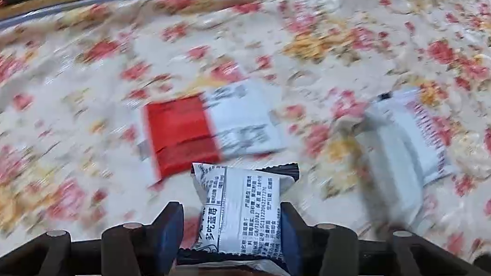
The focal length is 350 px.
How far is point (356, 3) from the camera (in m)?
0.26
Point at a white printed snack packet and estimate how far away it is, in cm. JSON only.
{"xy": [240, 220], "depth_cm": 13.6}
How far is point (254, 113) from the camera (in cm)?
19.4
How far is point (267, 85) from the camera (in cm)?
21.5
